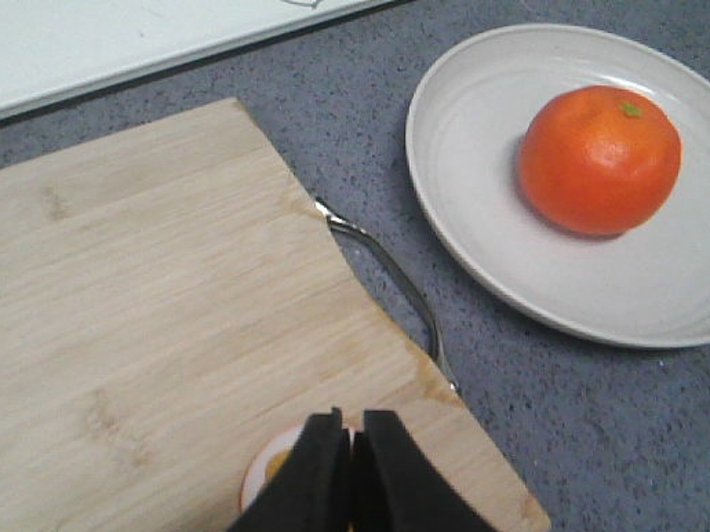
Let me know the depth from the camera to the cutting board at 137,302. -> Its depth is about 26.3cm.
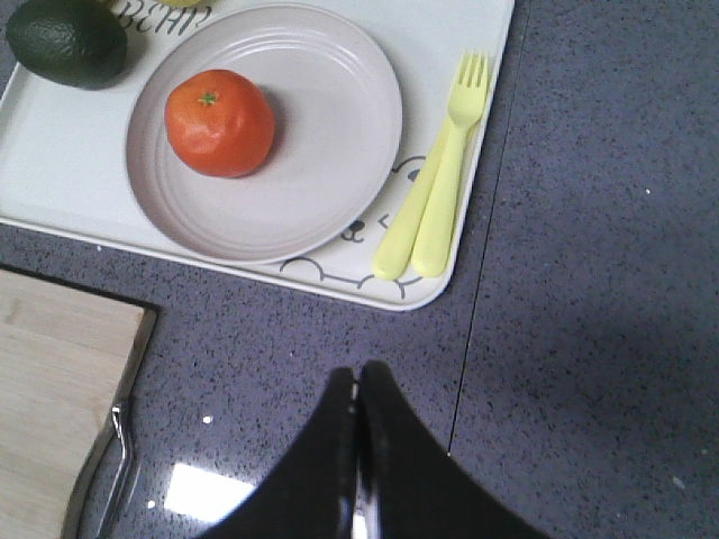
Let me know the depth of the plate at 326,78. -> Its depth is about 41.4cm.
